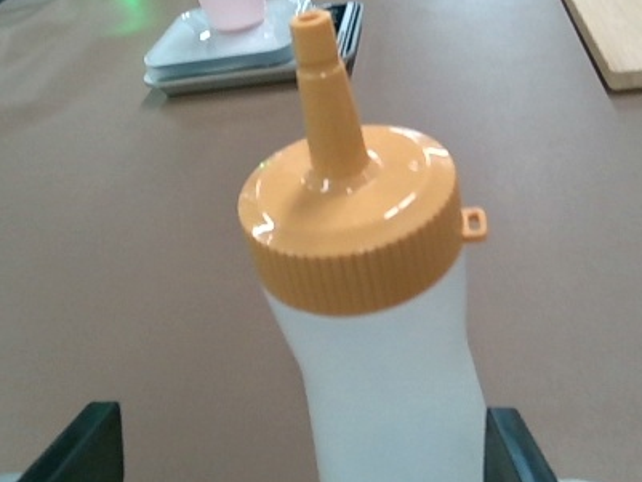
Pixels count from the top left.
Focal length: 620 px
1. Find the distance between the point at (340,463) and the camera.
7.3 in
2. How far from the camera would you say the point at (618,250) is?
12.8 in
3. Can you estimate how far the point at (90,181) is from the point at (197,205)?
4.5 in
4. Depth reading at the point at (165,447)?
11.5 in
